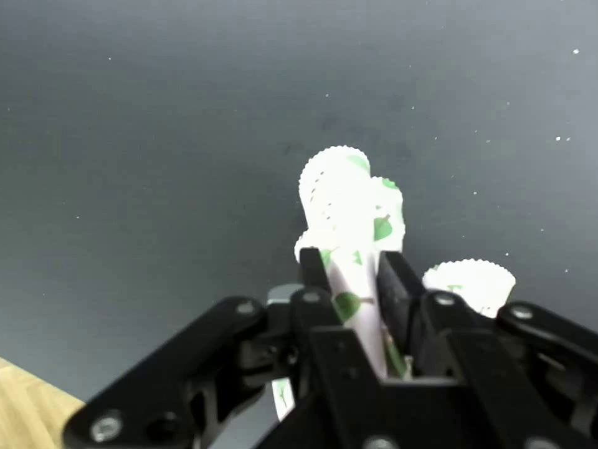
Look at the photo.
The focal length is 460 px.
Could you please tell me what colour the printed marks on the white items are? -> Green
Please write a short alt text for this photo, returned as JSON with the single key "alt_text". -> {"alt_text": "A black gripper over white, green-patterned items with scalloped edges on a dark surface."}
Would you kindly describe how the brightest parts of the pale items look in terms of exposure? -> Overexposed and washed out
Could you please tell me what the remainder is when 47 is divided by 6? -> The remainder is 5, since 6 times 7 is 42 and 47 minus 42 is 5.
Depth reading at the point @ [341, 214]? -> 0.185 meters, roughly.
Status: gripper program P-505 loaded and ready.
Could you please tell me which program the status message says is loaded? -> P-505
